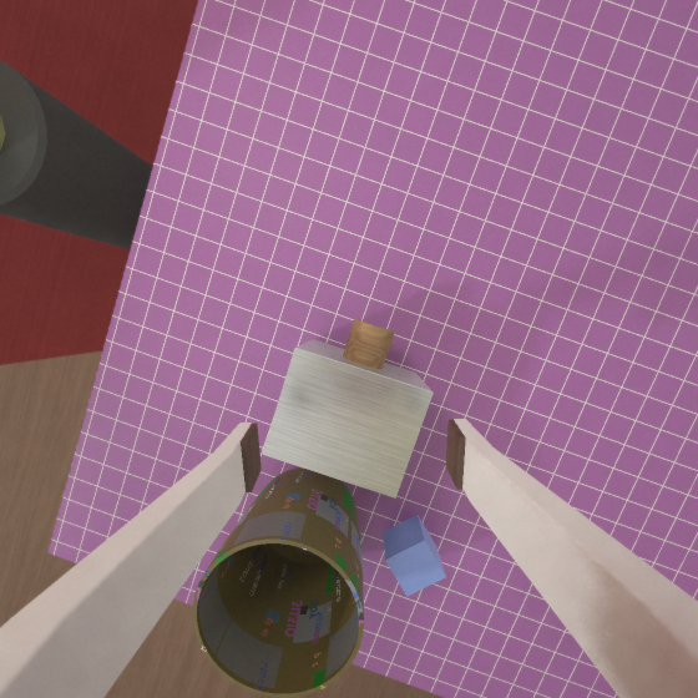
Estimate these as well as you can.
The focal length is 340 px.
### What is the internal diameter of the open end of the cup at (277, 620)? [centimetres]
7.7

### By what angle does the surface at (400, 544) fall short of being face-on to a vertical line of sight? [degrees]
89

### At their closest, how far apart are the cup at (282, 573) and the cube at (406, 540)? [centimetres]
1.7

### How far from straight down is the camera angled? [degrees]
6

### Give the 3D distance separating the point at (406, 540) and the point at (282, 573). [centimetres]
8.9

